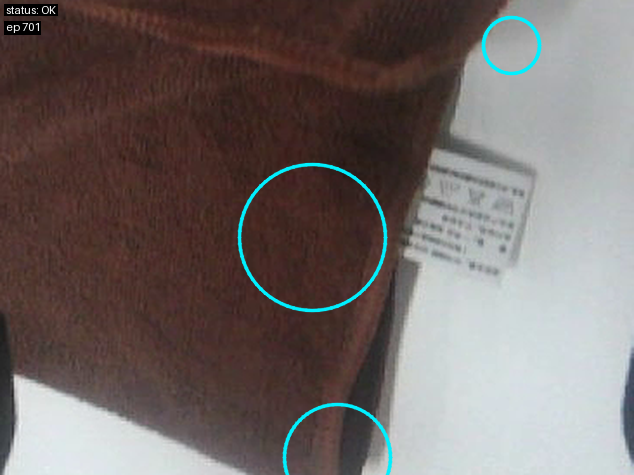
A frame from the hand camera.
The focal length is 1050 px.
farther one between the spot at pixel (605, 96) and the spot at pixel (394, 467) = The spot at pixel (394, 467).
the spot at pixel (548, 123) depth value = 199 mm.
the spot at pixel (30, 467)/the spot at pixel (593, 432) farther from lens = The spot at pixel (30, 467).
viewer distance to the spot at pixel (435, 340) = 221 mm.
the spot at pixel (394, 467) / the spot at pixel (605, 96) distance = 94 mm.
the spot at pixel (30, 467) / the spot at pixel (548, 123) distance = 167 mm.
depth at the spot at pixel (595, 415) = 212 mm.
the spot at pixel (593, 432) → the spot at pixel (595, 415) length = 4 mm.
